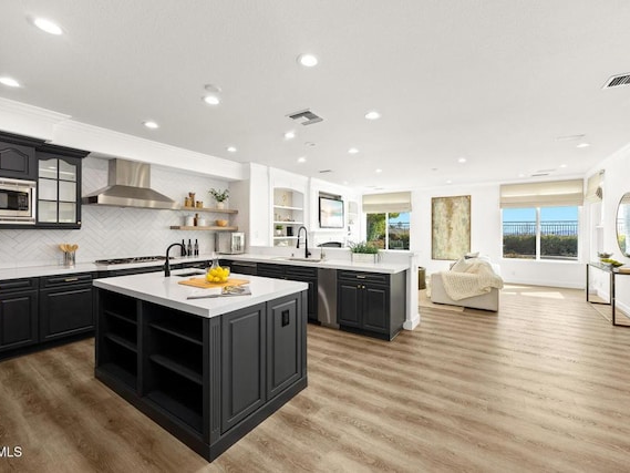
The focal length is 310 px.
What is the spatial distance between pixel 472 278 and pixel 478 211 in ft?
12.8

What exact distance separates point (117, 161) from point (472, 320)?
573 centimetres

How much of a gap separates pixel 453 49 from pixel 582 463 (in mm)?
2802

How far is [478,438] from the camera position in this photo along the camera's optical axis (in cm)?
201

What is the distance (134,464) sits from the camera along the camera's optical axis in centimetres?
187

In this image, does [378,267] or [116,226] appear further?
[116,226]

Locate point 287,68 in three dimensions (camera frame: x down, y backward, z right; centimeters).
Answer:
(-138, -254, -22)

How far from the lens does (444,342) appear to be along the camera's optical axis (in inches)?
147

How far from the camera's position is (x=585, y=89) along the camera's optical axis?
8.99 feet

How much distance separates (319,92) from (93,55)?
5.95ft

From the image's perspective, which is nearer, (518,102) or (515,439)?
(515,439)

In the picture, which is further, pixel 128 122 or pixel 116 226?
pixel 116 226

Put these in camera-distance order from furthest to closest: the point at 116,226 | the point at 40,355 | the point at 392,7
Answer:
the point at 116,226 > the point at 40,355 > the point at 392,7

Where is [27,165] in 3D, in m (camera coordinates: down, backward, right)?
(-0.80, -3.64, -3.23)

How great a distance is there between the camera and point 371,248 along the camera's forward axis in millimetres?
4458

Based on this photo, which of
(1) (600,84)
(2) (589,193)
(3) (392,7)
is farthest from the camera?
(2) (589,193)

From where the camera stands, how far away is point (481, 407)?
7.76 feet

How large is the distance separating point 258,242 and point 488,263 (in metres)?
4.37

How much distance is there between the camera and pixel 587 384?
8.71 feet

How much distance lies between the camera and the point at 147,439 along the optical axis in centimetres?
210

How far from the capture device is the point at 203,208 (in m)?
5.61

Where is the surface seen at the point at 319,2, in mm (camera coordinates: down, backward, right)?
(-1369, -1810, 31)

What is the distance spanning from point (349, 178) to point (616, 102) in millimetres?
5294
